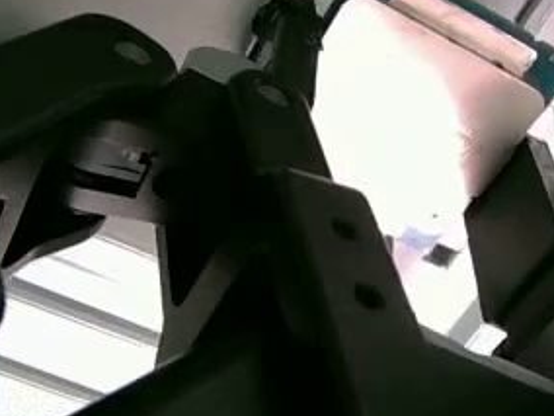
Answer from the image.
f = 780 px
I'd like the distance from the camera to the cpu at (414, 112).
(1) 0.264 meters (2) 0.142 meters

2

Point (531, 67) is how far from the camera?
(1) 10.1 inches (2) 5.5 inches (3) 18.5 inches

2

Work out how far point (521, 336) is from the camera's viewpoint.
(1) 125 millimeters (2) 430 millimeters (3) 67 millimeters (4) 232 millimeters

1

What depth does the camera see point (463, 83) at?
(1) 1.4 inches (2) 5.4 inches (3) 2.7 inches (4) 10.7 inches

2

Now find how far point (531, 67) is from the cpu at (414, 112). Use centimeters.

2.3 centimeters.

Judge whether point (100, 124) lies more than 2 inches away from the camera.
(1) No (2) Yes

2

